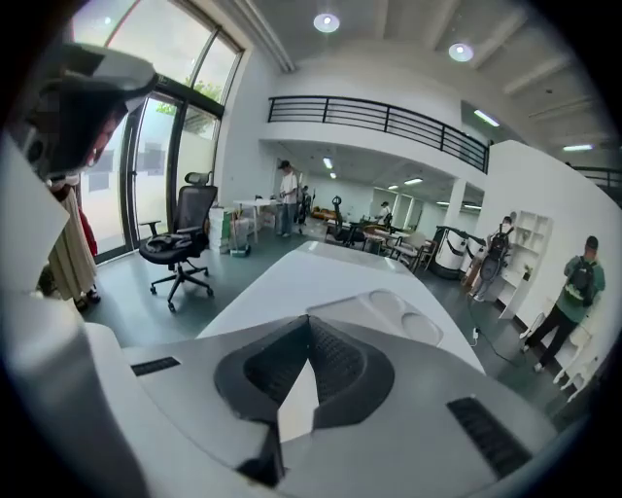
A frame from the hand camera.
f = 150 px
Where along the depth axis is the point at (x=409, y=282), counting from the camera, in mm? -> about 677mm
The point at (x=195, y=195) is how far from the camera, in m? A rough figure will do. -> about 1.30m
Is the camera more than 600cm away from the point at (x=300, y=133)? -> nope
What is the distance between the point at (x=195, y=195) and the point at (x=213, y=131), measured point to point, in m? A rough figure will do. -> about 2.65m
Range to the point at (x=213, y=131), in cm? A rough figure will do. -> about 250cm
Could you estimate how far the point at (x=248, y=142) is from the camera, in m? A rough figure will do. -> about 3.15m
